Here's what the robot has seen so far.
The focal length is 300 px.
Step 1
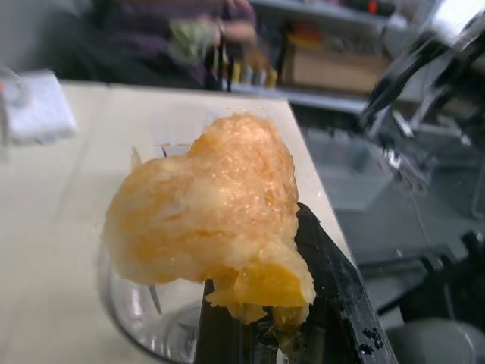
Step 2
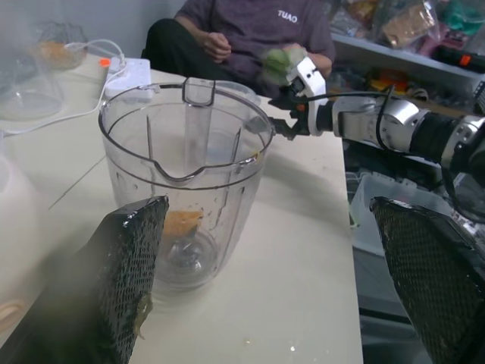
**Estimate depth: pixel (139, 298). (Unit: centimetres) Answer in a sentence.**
Along the camera's viewing axis, pixel (139, 298) is 7.4 cm out.

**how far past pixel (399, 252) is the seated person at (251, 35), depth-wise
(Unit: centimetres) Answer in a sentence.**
The distance from the camera to the seated person at (251, 35) minus the distance to pixel (399, 252) comes out to 96.7 cm.

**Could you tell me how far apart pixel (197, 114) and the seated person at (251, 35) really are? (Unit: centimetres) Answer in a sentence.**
The distance separating pixel (197, 114) and the seated person at (251, 35) is roughly 90.0 cm.

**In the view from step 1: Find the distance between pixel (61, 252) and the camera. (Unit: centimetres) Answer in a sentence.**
The distance between the lens and pixel (61, 252) is 34.0 cm.

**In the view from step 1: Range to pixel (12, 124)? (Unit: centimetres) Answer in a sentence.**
Relative to the camera, pixel (12, 124) sits at a depth of 45.2 cm.

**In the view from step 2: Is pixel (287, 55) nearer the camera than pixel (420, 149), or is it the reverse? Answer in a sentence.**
Of pixel (287, 55) and pixel (420, 149), the one in front from the camera's view is pixel (420, 149).

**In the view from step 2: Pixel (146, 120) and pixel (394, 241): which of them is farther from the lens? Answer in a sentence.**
Of pixel (146, 120) and pixel (394, 241), the one farther from the camera is pixel (146, 120).

